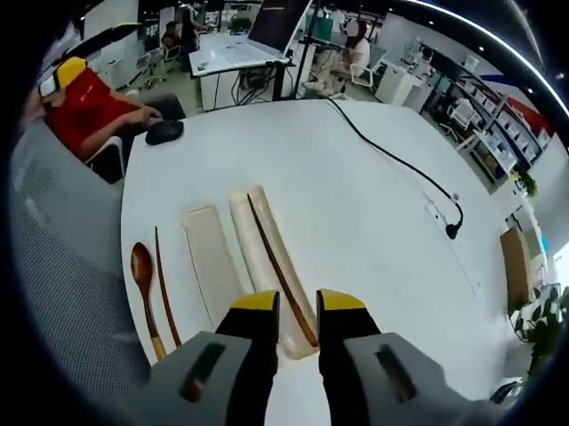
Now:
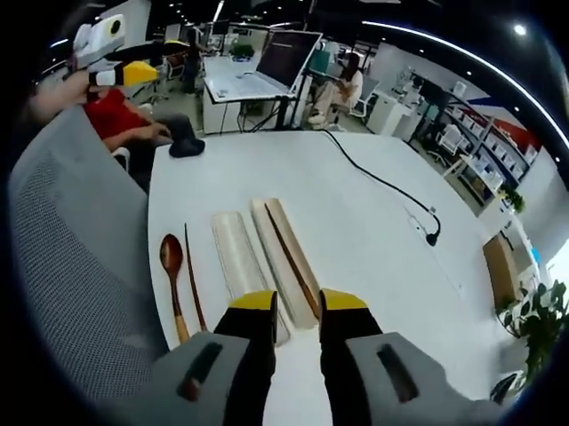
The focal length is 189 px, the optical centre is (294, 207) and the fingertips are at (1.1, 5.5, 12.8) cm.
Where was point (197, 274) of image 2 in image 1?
[168, 285]
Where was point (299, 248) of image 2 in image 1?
[285, 250]
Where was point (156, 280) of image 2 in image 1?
[130, 294]
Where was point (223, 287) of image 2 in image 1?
[198, 299]
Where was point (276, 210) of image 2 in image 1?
[260, 202]
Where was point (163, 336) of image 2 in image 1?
[142, 350]
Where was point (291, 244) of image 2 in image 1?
[275, 243]
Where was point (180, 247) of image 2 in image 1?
[150, 256]
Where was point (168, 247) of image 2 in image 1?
[137, 257]
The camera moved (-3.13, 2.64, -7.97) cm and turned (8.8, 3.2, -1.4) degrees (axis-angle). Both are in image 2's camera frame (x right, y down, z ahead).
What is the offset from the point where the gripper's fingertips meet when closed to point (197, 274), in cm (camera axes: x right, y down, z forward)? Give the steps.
Match in image 1: (168, 285)
Lens distortion: too large to triangulate
Estimated depth ≈ 24.3 cm
Right of the camera ≈ -14.5 cm
Down from the camera ≈ 10.1 cm
From the fingertips = (right, down, depth) - fingertips = (-14.5, 10.1, 24.3) - (1.1, 5.5, 12.8) = (-15.6, 4.6, 11.5) cm
Between the fingers? no
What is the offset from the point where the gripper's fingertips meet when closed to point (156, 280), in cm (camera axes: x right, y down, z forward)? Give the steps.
Match in image 1: (130, 294)
Lens distortion: too large to triangulate
Estimated depth ≈ 21.3 cm
Right of the camera ≈ -21.0 cm
Down from the camera ≈ 11.2 cm
From the fingertips = (right, down, depth) - fingertips = (-21.0, 11.2, 21.3) - (1.1, 5.5, 12.8) = (-22.1, 5.7, 8.5) cm
Between the fingers? no
